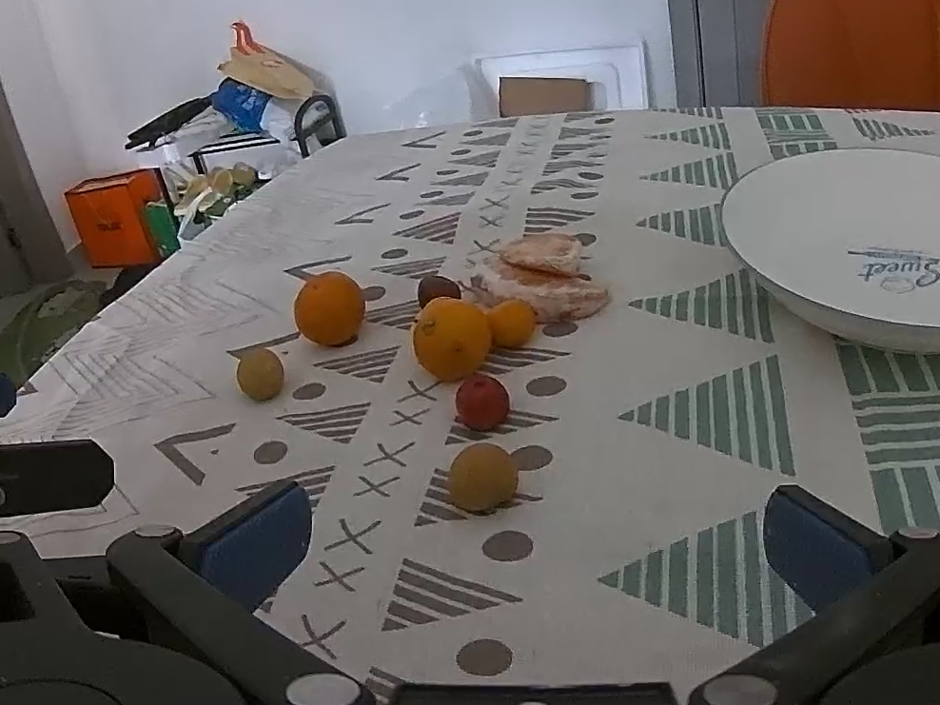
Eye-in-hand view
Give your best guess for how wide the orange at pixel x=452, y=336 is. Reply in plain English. For the orange at pixel x=452, y=336, the width is 3.8 cm.
